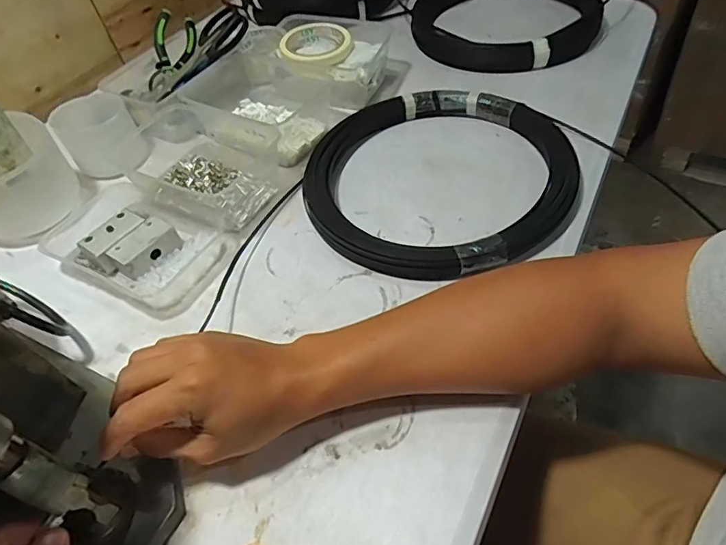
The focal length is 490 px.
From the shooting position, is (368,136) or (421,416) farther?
(368,136)

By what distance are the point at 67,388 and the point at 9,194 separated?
0.265m

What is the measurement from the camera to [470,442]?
36.2 cm

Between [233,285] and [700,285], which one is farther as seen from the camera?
[233,285]

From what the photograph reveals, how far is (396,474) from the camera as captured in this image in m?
0.355

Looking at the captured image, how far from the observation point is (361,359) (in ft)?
1.144

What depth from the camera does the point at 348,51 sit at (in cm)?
65.2

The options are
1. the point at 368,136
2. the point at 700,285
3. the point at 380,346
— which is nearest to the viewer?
the point at 700,285

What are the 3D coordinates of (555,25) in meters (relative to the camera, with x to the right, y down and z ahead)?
(0.327, -0.419, 0.799)

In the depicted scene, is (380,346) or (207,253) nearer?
(380,346)

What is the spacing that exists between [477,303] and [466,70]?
0.460 m

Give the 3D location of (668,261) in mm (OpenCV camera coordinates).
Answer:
(201, -8, 311)

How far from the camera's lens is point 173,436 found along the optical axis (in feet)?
1.126

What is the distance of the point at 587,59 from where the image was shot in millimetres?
676

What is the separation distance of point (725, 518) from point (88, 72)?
1076 mm

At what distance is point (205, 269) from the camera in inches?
20.26

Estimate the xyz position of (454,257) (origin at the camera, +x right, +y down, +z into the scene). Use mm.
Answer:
(84, -14, 443)

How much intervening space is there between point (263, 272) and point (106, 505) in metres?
0.241

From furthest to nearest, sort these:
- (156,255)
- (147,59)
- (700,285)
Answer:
(147,59) → (156,255) → (700,285)

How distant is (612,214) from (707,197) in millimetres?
331

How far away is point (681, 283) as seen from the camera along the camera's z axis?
0.972 feet

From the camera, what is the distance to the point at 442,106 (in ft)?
2.003

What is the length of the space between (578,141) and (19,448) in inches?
22.53
